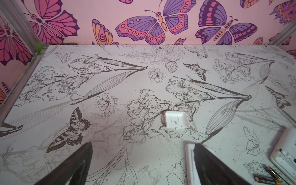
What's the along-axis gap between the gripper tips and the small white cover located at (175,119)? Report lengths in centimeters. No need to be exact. 13
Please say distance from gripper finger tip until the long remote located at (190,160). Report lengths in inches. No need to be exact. 6
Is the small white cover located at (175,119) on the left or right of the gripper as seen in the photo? right
